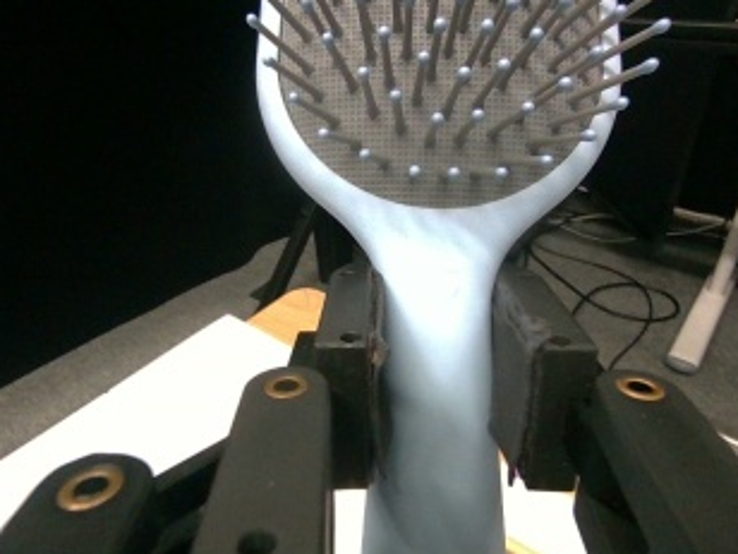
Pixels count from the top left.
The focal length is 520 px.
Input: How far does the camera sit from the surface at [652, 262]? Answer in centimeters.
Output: Roughly 170.8 centimeters from the viewpoint.
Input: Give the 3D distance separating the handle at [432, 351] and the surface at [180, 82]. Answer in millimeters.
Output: They're about 1250 millimeters apart.
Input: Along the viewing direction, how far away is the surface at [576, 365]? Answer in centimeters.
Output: 6.9 centimeters, roughly.
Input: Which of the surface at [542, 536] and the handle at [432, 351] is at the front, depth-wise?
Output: The handle at [432, 351] is closer to the camera.
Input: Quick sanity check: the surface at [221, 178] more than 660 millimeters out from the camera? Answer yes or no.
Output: yes
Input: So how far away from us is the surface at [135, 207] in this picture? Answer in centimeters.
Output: The camera is 119.2 centimeters from the surface at [135, 207].
